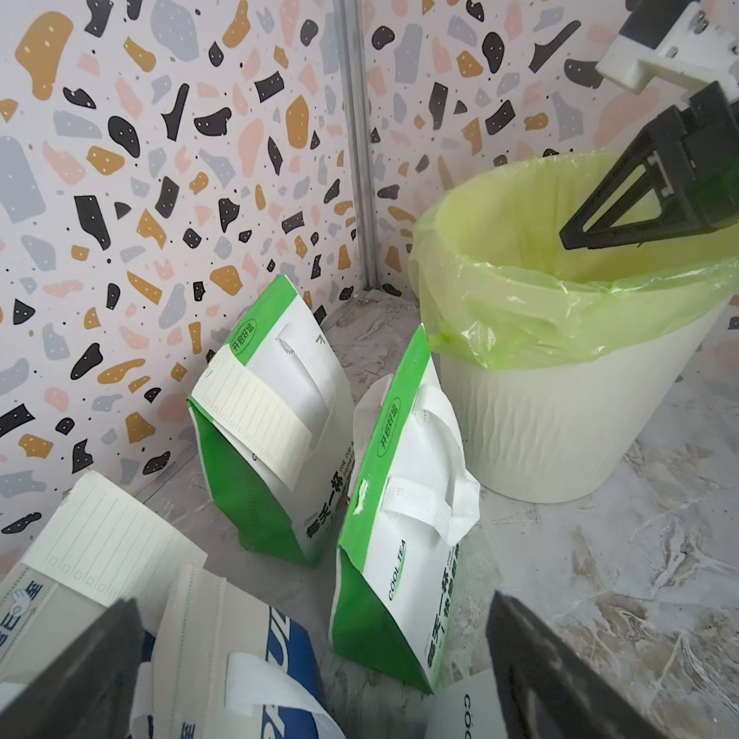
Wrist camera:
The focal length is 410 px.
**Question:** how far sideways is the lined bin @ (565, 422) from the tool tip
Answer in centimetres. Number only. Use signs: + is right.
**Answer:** 22.9

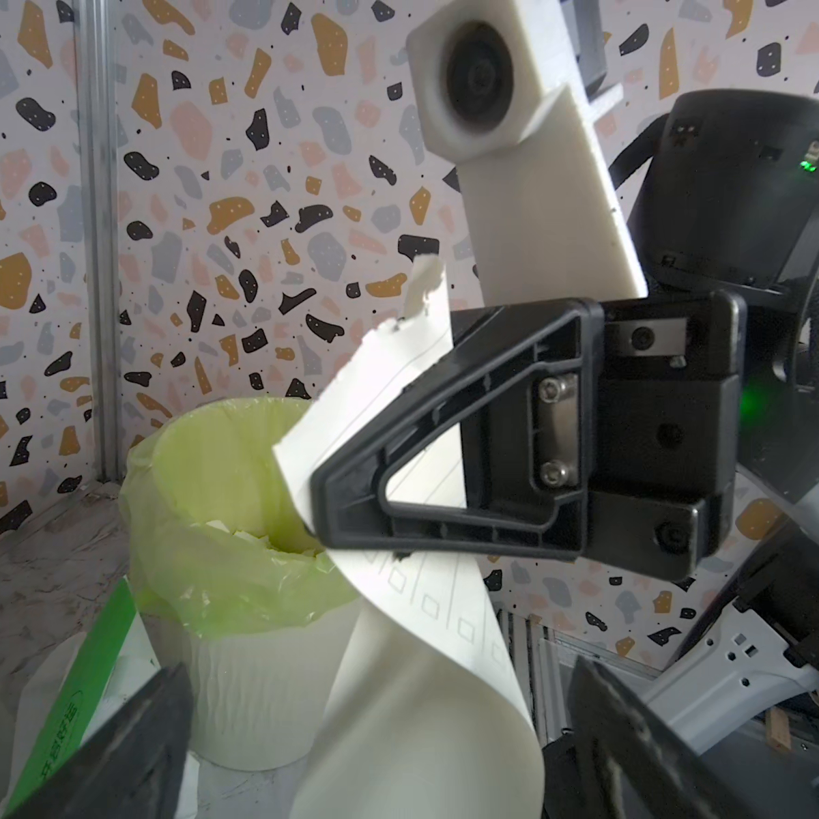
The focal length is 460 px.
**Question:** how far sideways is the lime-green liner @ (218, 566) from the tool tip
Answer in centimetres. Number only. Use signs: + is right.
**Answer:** -11.9

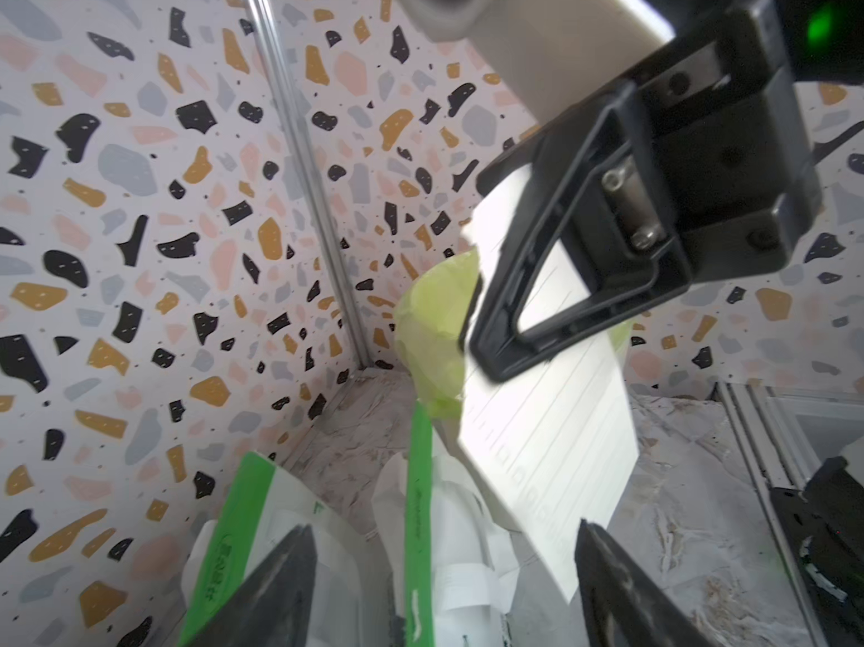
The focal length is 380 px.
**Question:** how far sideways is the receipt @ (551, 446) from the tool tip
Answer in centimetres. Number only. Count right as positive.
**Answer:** 3.5

